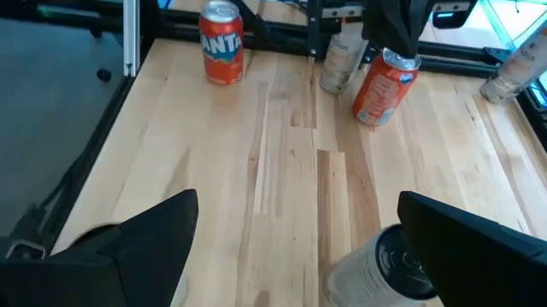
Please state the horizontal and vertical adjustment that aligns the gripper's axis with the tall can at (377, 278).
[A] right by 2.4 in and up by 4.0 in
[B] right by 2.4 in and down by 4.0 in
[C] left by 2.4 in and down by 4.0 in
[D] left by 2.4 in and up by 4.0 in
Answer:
[B]
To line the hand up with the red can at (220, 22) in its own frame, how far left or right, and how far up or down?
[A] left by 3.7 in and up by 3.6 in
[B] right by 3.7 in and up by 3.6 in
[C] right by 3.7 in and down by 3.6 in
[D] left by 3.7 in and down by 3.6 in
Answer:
[A]
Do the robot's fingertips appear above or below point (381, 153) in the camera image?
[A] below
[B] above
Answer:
[A]
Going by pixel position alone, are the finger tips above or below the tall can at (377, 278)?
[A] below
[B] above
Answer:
[B]
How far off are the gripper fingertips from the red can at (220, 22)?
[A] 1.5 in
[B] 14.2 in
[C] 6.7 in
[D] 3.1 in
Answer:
[B]
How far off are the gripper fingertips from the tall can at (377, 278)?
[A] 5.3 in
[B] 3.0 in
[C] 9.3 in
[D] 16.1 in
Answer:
[A]
